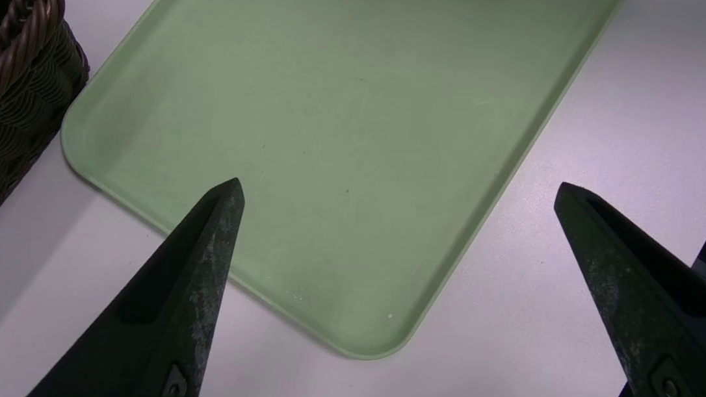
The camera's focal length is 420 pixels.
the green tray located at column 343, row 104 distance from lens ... 12 inches
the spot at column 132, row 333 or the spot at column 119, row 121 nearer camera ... the spot at column 132, row 333
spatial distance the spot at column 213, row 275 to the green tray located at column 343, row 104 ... 8 inches
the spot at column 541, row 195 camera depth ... 11 inches
